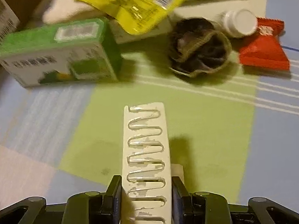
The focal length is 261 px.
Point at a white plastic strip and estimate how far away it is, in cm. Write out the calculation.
Position in the image: (146, 162)
Edges: (122, 172), (171, 172)
Apparent size = 171 − 122 = 49 px
Physical size ≈ 2.6 cm
Depth = focal length × physical size / apparent size = 261 × 2.6 / 49 = 13.8 cm
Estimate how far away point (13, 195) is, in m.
0.213
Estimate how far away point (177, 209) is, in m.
0.105
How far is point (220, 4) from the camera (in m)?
0.269
